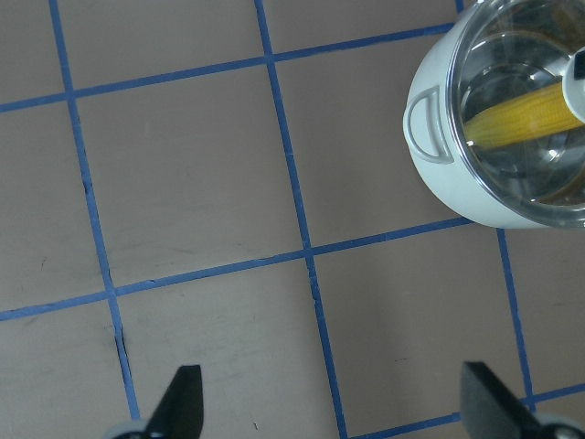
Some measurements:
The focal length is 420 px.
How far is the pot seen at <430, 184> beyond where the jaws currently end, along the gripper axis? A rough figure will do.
About 33 centimeters along the axis.
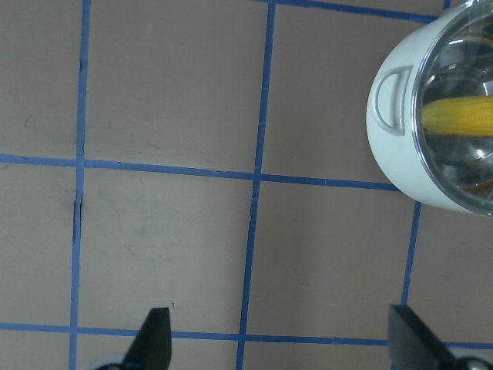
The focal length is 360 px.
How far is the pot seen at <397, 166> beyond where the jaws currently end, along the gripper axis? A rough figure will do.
About 28 centimeters along the axis.
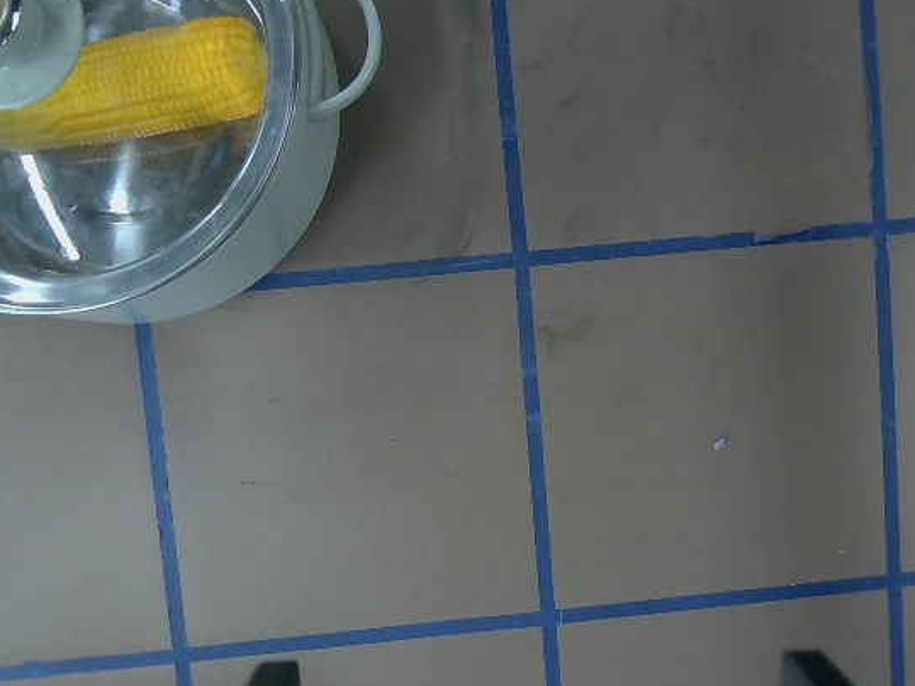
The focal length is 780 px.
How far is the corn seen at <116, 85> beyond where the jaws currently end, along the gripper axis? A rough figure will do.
About 25 centimeters along the axis.
